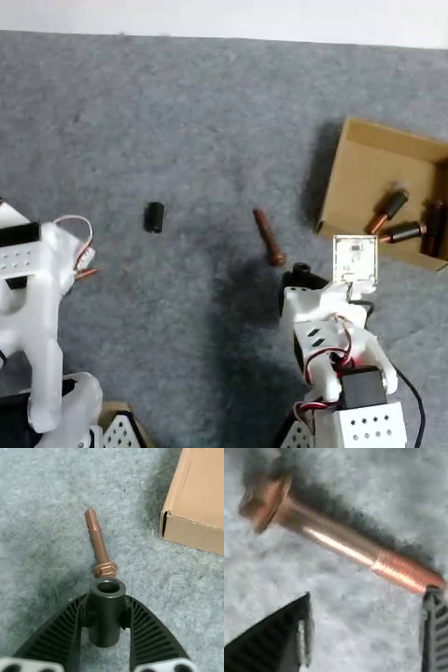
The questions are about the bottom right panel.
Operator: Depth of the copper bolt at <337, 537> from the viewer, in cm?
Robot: 13.3 centimetres.
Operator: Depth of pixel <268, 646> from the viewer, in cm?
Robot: 10.9 centimetres.
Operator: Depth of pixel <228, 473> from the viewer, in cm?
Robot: 12.9 centimetres.
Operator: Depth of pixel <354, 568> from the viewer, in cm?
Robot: 14.5 centimetres.
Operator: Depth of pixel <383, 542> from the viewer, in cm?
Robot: 14.2 centimetres.
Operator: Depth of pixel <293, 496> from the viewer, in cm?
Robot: 13.1 centimetres.
